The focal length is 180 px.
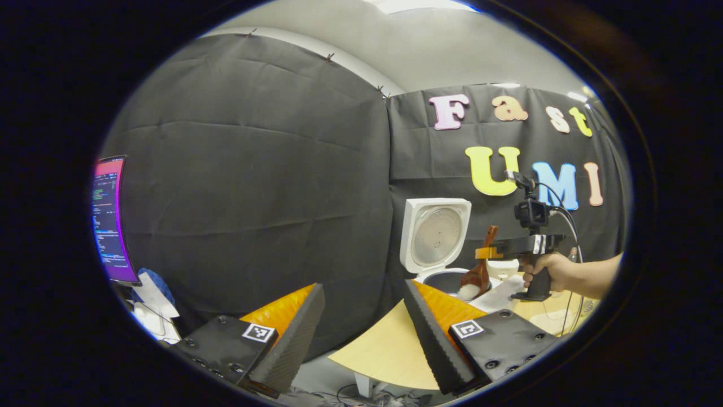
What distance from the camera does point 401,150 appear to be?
122.7 cm

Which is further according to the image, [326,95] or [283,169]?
[326,95]

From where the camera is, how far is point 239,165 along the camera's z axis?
0.513 m

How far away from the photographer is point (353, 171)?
3.284 feet

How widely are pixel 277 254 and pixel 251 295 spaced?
0.239 m

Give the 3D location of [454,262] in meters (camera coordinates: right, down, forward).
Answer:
(0.569, 0.397, 0.966)

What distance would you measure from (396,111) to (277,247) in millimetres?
1370

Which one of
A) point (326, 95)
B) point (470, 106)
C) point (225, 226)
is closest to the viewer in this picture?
point (225, 226)

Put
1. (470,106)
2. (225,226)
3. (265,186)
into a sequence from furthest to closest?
(470,106) → (265,186) → (225,226)

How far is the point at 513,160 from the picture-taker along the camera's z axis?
0.761 metres

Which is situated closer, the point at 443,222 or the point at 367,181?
the point at 443,222

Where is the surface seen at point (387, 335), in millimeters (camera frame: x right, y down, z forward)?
(76, 454, 416)

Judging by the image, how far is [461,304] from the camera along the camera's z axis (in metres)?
0.092

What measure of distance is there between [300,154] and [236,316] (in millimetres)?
850

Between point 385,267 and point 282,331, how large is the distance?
1.238 metres

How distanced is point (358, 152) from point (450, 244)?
0.764 m

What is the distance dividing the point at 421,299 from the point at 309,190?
2.416 feet

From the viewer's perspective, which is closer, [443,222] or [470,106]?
[443,222]

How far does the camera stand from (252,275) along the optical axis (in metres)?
0.552

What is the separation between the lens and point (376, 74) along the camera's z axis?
216.4 cm

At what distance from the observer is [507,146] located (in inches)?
30.79

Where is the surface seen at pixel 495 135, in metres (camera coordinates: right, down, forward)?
(0.833, -0.495, 0.827)

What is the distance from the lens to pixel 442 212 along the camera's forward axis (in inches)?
20.47
